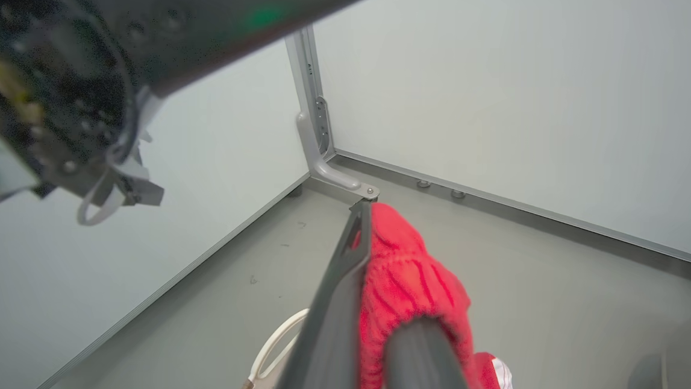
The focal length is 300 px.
Q: Report the point-to-point distance between the spot at 194,189 and the spot at 118,295.
A. 111mm B. 218mm
A: B.
Q: If I drew a straight line from the spot at 88,290 to the spot at 226,168, how long would it be?
A. 144mm B. 207mm C. 296mm
A: C.
Q: Judging from the image, how far is the spot at 664,172 from the spot at 157,153?
A. 1345mm B. 848mm
A: B.
Q: Need to know the nearer one: the spot at 157,153 or the spot at 226,168.
A. the spot at 157,153 B. the spot at 226,168
A: A.
